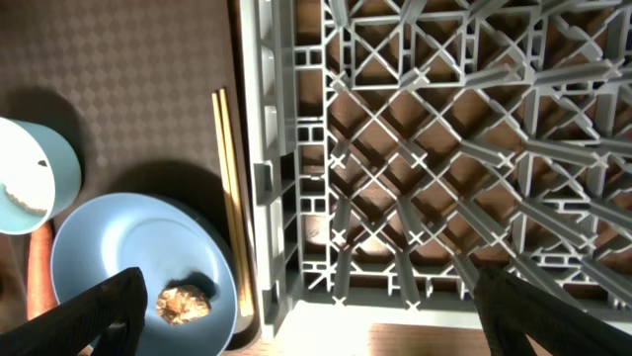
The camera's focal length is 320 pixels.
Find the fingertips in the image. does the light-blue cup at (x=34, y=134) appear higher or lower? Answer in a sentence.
The light-blue cup at (x=34, y=134) is higher in the image.
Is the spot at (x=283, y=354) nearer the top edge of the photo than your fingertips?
No.
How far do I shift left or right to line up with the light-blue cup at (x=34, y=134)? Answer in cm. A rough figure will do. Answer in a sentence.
The side-to-side move that centers the gripper on the light-blue cup at (x=34, y=134) is 27 cm left.
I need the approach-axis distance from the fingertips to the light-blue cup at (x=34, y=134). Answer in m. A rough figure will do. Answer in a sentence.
Along the tool axis, the light-blue cup at (x=34, y=134) sits beyond the tool tip by 0.22 m.
